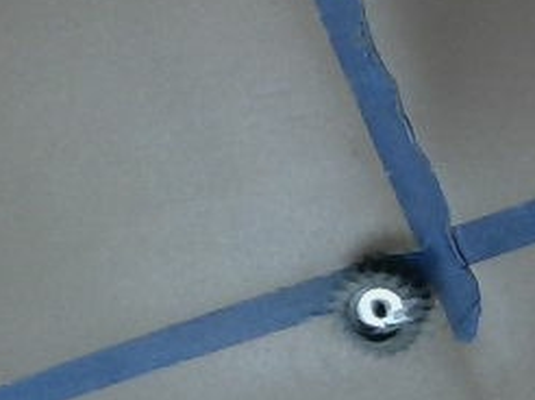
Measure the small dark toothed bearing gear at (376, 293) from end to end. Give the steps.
Physical size ≈ 2.1 cm
Endpoints: (355, 269), (414, 336)
Size in pixels = √((414 - 355)² + (336 - 269)²) = 89 px
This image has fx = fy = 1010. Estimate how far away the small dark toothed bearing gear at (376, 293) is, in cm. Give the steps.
Distance from the camera = focal length · physical size / size in pixels = 1010 · 2.1 / 89 = 23.8 cm
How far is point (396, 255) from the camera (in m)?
0.232
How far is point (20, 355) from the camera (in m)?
0.259
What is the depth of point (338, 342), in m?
0.242
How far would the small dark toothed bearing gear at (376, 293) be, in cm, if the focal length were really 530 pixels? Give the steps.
Distance from the camera = focal length · physical size / size in pixels = 530 · 2.1 / 89 = 12.5 cm
